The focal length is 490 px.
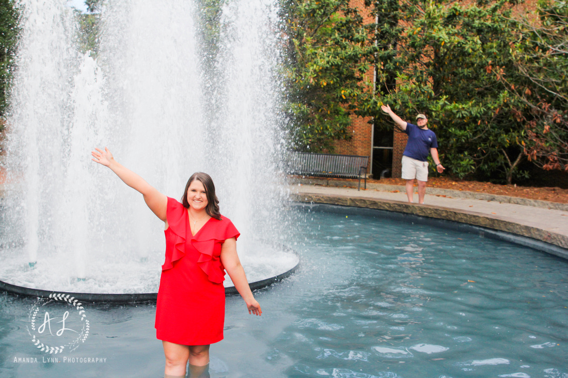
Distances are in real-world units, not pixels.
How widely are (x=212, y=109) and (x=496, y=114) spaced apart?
769 centimetres

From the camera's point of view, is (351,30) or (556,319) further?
(351,30)

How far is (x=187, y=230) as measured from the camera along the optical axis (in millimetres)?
2367

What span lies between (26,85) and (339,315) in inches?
307

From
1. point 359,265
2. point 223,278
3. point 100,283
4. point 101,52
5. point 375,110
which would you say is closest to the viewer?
point 223,278

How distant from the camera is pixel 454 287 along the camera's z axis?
491cm

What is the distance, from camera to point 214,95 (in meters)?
15.1

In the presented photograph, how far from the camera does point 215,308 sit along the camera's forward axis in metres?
2.39

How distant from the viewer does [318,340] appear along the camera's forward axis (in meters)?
3.56

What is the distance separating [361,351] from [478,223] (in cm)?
489

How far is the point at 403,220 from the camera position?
28.3ft

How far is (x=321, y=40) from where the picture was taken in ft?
47.3

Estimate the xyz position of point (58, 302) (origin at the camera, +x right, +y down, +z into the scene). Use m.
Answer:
(-1.87, 0.94, 4.05)

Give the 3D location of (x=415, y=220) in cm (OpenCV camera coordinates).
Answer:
(227, 55, 847)

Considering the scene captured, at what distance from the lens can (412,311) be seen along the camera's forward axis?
4211mm

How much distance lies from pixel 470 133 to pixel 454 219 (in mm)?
5339

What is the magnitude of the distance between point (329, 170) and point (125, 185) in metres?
7.29

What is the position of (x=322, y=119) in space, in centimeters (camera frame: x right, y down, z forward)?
(118, -214, 1502)

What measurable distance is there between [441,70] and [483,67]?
109 cm

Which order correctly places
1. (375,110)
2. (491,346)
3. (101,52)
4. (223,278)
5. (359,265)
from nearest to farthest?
(223,278) → (491,346) → (359,265) → (101,52) → (375,110)

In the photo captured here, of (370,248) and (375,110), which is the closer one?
(370,248)

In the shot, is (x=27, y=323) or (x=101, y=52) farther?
(x=101, y=52)

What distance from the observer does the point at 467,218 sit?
7.72 meters
